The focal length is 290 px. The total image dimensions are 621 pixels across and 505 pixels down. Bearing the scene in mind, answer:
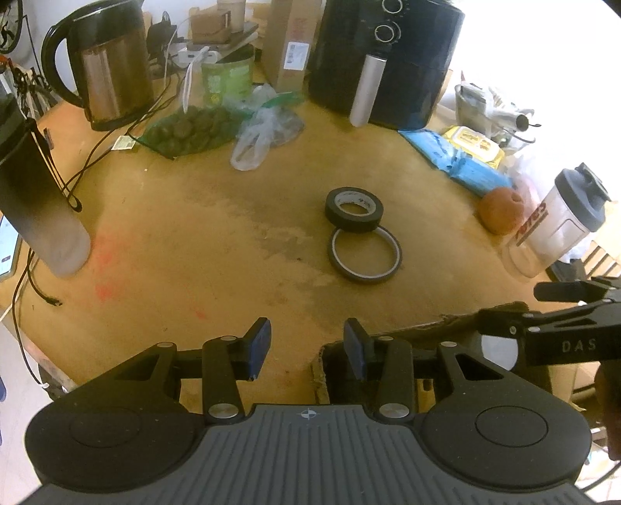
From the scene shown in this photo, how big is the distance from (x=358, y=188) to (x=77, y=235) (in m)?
0.367

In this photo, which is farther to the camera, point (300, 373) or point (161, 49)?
point (161, 49)

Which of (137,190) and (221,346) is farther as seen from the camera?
(137,190)

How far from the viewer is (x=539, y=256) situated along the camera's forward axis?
306 mm

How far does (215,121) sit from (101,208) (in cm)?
21.4

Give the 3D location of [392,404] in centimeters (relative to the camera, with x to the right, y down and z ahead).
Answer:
(2.1, 3.5, 6.2)

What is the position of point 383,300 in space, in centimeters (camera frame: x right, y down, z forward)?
(8.4, 4.6, 31.2)

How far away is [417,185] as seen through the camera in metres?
0.427

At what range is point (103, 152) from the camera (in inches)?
15.34

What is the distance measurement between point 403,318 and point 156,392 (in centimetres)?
28.3

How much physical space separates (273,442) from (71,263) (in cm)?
35.3

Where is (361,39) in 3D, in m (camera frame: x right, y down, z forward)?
(0.087, -0.358, 0.366)

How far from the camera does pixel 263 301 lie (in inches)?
11.56

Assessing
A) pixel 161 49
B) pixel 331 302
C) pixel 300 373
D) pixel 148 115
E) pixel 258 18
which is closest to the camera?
pixel 300 373

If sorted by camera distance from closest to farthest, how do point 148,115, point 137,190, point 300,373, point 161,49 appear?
point 300,373 → point 137,190 → point 148,115 → point 161,49

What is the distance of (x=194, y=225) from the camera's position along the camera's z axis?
0.332 meters

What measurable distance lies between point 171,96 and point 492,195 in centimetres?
64.0

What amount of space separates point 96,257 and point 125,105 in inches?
13.38

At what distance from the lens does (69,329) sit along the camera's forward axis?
0.236 metres

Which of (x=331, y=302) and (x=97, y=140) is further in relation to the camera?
(x=97, y=140)

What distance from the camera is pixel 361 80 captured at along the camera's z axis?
38.8cm

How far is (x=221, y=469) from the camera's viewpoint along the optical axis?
4.2cm

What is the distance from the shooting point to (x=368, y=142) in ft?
1.542
